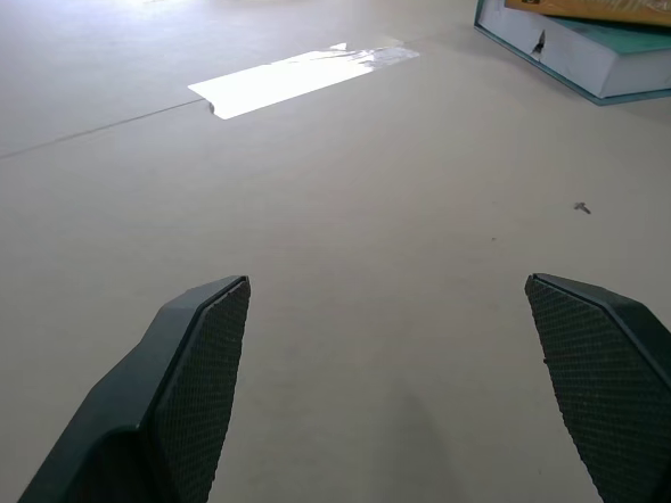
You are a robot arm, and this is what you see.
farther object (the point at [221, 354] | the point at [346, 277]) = point at [346, 277]
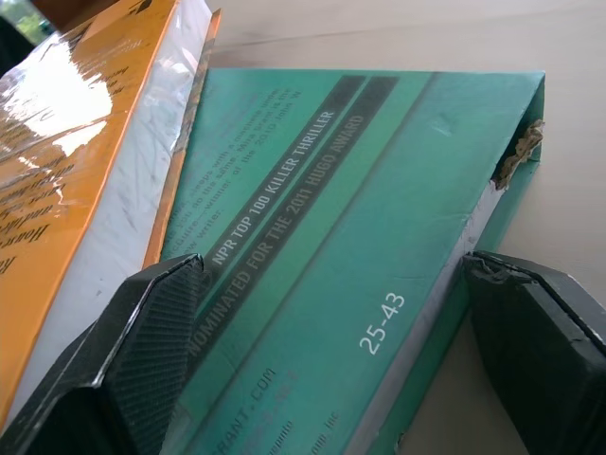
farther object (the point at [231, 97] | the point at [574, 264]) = point at [231, 97]
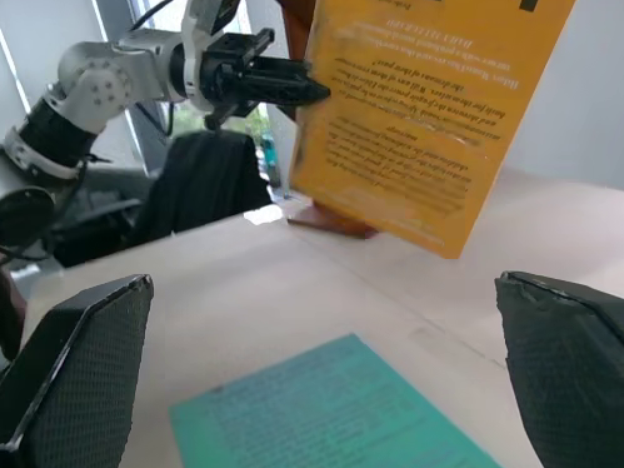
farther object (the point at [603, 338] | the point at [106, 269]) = point at [106, 269]
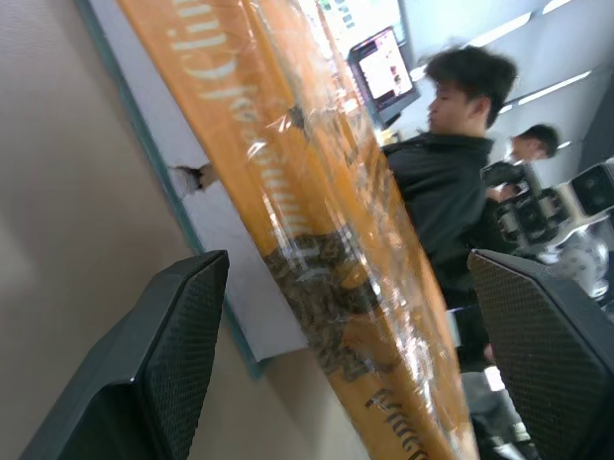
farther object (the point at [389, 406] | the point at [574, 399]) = point at [389, 406]
